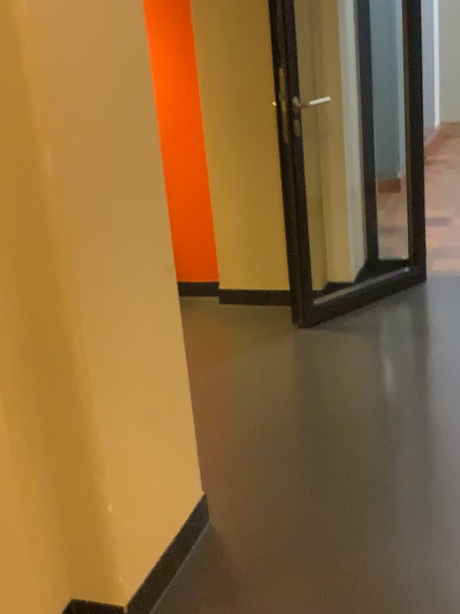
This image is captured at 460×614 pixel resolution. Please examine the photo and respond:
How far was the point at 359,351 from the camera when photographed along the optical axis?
370 centimetres

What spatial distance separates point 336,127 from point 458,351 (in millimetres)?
1309

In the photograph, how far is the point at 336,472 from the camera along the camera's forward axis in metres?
2.75

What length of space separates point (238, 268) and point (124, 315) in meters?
2.39

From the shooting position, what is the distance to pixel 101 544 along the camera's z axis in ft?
6.71

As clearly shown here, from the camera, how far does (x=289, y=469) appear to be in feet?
9.17

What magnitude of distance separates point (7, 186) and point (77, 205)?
161mm

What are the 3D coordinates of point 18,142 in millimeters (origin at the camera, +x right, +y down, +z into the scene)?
(-441, -342, 1731)

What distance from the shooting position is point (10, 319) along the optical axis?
6.02ft

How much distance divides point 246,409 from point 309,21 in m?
1.90

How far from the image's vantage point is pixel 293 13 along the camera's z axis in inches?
153

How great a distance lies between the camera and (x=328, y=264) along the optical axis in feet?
14.3

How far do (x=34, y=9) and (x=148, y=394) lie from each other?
1.00 metres

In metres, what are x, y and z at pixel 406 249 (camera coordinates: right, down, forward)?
(0.93, -0.31, 4.46)

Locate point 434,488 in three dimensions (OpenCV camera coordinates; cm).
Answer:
(62, 55, 260)

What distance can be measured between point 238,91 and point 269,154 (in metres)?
0.34

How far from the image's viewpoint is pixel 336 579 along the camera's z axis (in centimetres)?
224

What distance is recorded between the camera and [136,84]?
209cm
